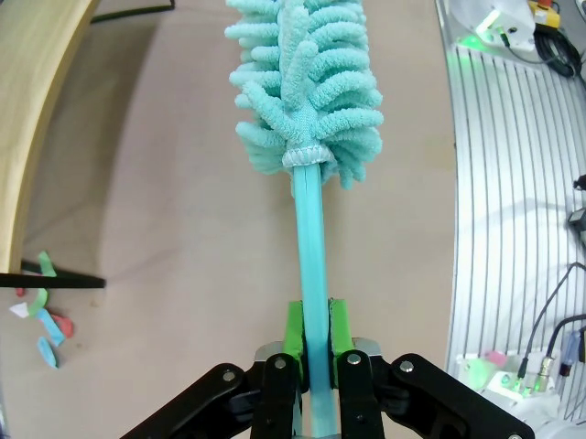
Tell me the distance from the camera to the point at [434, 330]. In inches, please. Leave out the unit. 13.2
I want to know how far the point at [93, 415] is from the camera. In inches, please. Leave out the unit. 12.2
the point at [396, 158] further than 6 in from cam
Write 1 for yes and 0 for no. 1
